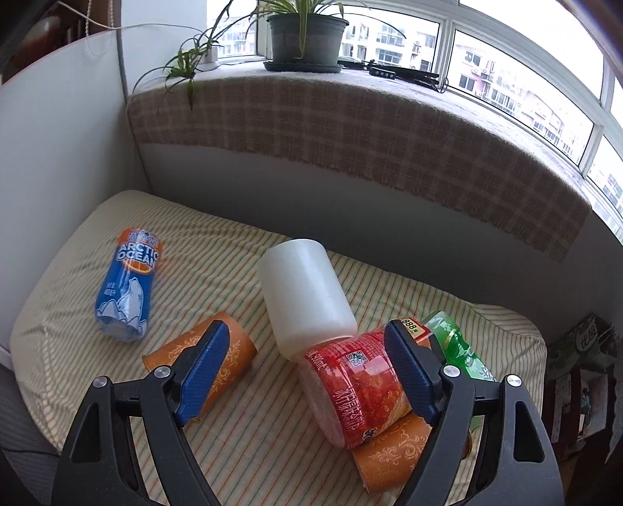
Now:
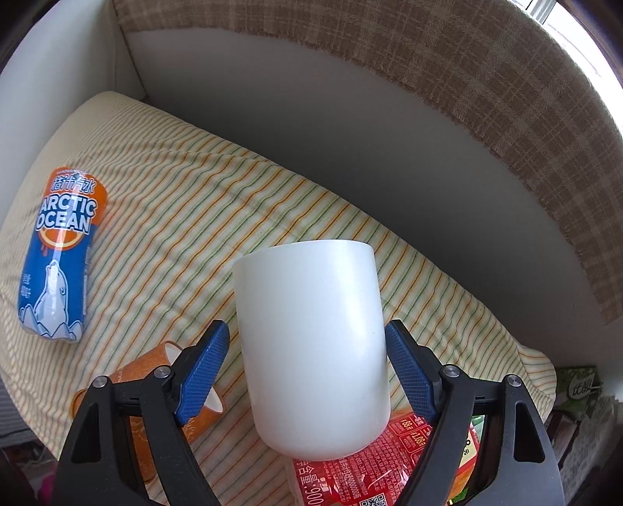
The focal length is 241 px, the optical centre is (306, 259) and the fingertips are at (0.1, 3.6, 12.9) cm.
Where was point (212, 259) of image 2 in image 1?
[239, 281]
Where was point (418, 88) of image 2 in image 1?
[374, 177]
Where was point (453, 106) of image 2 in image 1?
[396, 181]
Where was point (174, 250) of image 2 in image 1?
[214, 280]
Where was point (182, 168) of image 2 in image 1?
[211, 238]
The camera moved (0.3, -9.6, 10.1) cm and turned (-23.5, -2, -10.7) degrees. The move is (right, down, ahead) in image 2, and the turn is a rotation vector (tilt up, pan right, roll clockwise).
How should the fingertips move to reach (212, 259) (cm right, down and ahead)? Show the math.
In image 1: (239, 281)
Lens distortion: small
With the camera's turn undone = (239, 281) rotated by (23.5, 2, 10.7) degrees = (251, 167)
Shift in y = 167 - 259 = -92 px
Pixels from centre = 167 - 259 = -92 px
Depth = (focal length × move down - pixels from centre × move ahead) / shift = (241 × (-9.6) - (-92) × 10.1) / (-92) = (-2313.6 - (-929.2)) / (-92) = -1384.4 / (-92) = 15.0 cm
Right of the camera ≈ -6.3 cm
Down from the camera ≈ 0.0 cm
Offset = (right, down, depth) - fingertips = (-6.3, 0.0, 15.0) - (0.1, 3.6, 12.9) = (-6.4, -3.6, 2.1) cm
Between the fingers? no
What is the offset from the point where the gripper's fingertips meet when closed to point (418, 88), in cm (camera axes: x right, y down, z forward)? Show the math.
In image 1: (374, 177)
Lens distortion: too large to triangulate
Depth ≈ 14.2 cm
Right of the camera ≈ 9.0 cm
Down from the camera ≈ -13.8 cm
Offset = (right, down, depth) - fingertips = (9.0, -13.8, 14.2) - (0.1, 3.6, 12.9) = (8.9, -17.4, 1.3) cm
Between the fingers? no
